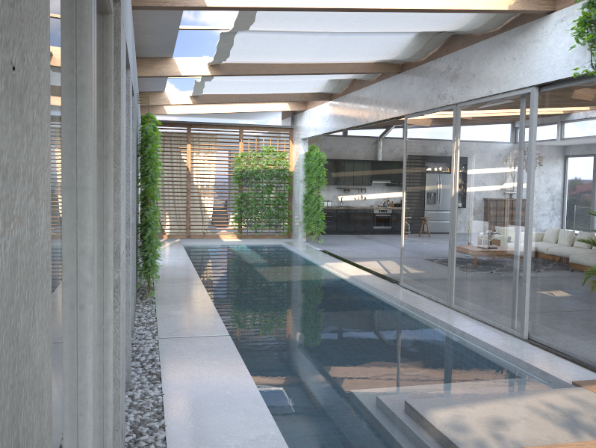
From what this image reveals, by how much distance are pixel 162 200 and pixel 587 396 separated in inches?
574

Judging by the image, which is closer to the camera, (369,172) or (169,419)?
(169,419)

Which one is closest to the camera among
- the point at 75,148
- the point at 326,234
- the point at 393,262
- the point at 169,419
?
the point at 75,148

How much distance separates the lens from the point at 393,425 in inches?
187

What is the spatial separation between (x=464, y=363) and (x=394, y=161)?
14692mm

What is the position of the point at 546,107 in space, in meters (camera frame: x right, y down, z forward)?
(2.62, -1.23, 6.86)

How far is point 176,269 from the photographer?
1199cm

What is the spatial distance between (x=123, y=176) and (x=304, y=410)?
2.43 meters

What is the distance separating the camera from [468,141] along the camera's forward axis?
8.38m

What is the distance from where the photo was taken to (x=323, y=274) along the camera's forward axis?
40.2 feet

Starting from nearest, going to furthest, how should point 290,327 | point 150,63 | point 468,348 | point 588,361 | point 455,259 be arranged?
1. point 588,361
2. point 468,348
3. point 290,327
4. point 455,259
5. point 150,63

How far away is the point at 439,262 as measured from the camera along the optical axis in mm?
9217

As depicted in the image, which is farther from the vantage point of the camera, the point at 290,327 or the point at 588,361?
the point at 290,327

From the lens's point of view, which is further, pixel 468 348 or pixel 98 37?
pixel 468 348

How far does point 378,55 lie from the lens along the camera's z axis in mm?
9540

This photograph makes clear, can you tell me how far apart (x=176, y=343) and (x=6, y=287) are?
6339 millimetres

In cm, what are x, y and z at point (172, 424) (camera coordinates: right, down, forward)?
(-85, 136, 455)

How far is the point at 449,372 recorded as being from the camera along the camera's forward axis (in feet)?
19.9

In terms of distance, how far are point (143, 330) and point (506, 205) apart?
428cm

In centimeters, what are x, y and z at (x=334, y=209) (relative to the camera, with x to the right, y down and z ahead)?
(113, -43, 2006)

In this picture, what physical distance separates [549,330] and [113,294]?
5075 millimetres

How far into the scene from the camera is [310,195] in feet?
56.0

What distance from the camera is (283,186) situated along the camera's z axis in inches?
721
